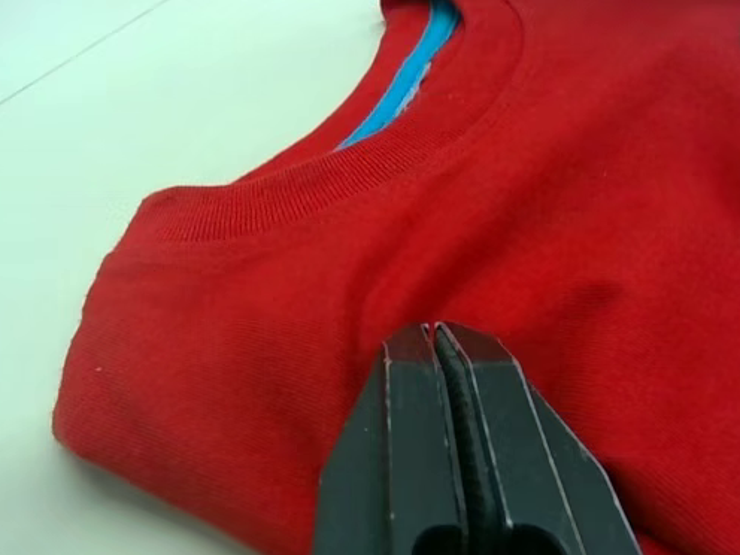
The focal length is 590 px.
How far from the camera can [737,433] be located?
3.20 inches

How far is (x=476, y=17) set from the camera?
0.570 feet

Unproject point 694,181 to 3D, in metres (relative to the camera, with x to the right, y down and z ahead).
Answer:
(0.065, -0.019, 0.117)

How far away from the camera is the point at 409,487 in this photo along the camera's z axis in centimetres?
5.9

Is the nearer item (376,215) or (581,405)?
(581,405)

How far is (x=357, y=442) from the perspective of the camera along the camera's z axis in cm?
6.5

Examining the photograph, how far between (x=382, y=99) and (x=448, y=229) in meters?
0.06

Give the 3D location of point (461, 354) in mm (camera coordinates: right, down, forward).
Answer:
(12, 10, 75)

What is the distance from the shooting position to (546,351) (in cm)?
9.0

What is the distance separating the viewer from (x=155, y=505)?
0.09 metres

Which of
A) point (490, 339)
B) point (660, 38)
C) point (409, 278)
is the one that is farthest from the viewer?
point (660, 38)

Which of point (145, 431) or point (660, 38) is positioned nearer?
point (145, 431)

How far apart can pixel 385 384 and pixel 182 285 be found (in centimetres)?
6.0

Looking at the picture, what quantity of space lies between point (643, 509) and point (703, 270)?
4.5 cm

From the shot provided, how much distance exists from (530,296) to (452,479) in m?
0.05

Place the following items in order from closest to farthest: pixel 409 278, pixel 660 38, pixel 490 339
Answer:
pixel 490 339
pixel 409 278
pixel 660 38

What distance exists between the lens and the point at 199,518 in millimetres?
88

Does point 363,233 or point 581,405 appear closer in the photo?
point 581,405

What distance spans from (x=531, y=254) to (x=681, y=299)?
0.03 metres

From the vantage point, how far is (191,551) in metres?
0.09

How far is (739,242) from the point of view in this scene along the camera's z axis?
0.10 m

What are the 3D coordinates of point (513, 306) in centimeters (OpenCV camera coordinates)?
(2.4, 0.5, 9.9)

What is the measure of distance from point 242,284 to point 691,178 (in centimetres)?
9.2
